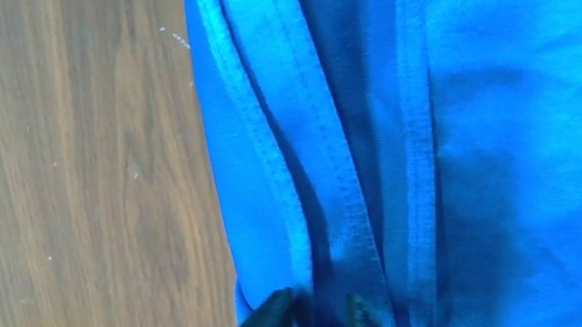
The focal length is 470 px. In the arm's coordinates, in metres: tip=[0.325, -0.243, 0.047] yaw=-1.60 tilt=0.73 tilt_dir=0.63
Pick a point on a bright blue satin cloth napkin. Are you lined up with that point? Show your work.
Bright blue satin cloth napkin: pixel (462, 129)
Where the gripper would land if it went straight down: (318, 302)
Error right in the picture ≈ 0.034 m
Error up in the picture ≈ 0.054 m
Picture right, in the arm's axes = (cos(yaw), sin(yaw)) = (cos(-1.60), sin(-1.60)) = (-0.029, -1.000)
Picture up, in the arm's axes = (-sin(yaw), cos(yaw)) = (1.000, -0.029)
Move = error right · picture right + error up · picture up = 0.034 · (-0.029, -1.000) + 0.054 · (1.000, -0.029) = (0.053, -0.036) m
Target = tip + move = (0.325, -0.243) + (0.053, -0.036) = (0.378, -0.279) m
Distance to move = √(0.053² + (-0.036)²) = 0.064 m
Lined up (within 0.02 m)? 0.064 ≥ 0.02, so no
